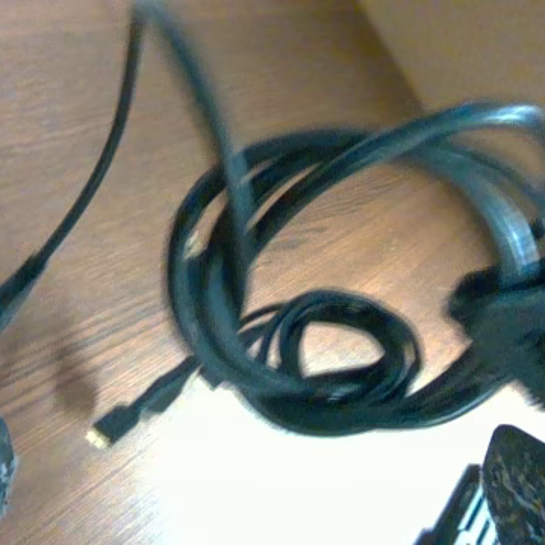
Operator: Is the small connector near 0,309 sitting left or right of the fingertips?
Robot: left
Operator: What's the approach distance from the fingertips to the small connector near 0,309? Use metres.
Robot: 0.208
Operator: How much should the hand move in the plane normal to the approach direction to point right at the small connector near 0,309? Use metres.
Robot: left by 0.169, down by 0.091
